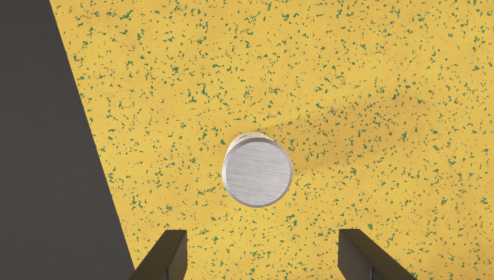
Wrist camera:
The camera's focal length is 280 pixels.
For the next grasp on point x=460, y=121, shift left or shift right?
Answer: Right for point x=460, y=121.
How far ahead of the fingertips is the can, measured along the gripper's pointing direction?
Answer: The can is 6.4 in ahead.
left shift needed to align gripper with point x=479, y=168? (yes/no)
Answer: No.
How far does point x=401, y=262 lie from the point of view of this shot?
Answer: Point x=401, y=262 sits about 16.3 in away.
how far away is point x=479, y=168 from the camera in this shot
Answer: It's about 15.9 in away.
